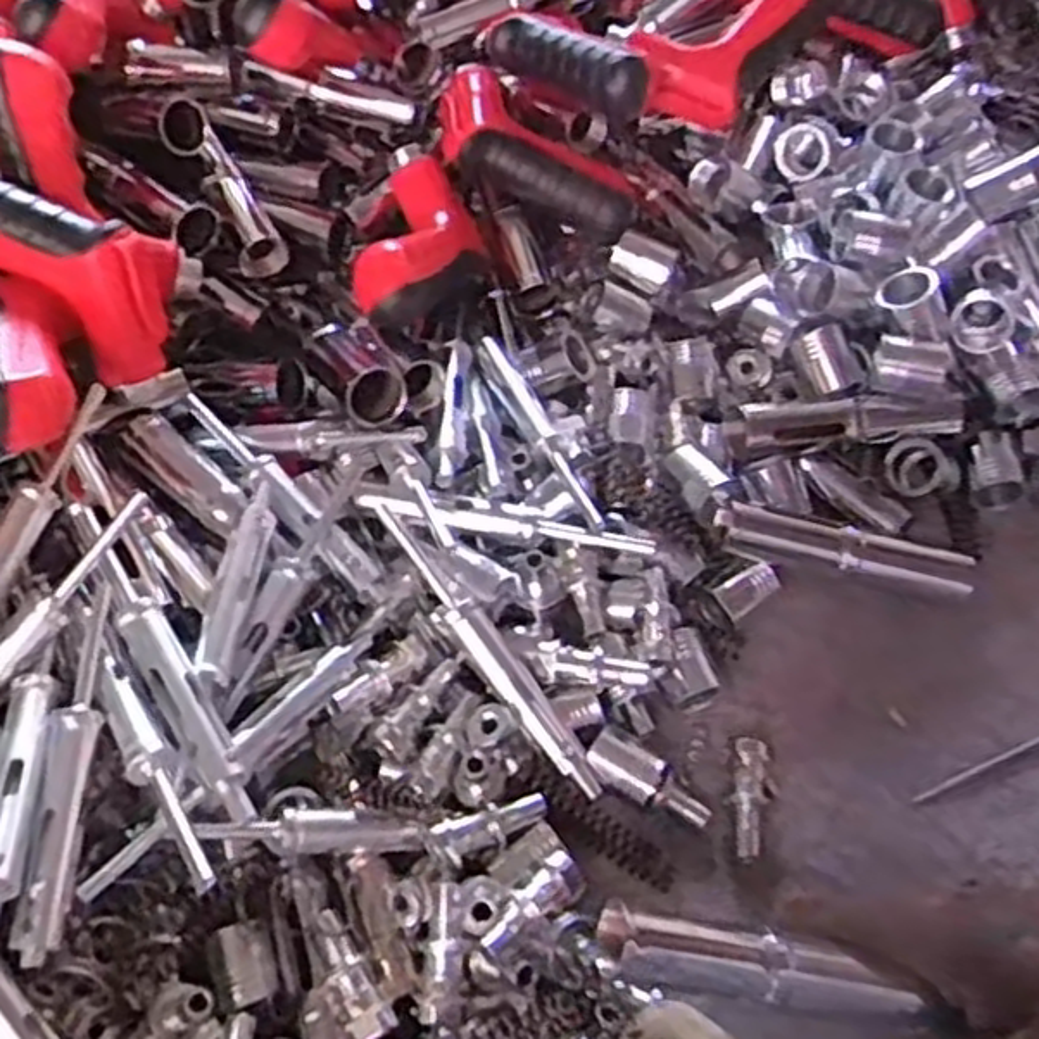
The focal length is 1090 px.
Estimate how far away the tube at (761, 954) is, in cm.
39.3
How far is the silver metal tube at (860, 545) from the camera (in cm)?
51.7
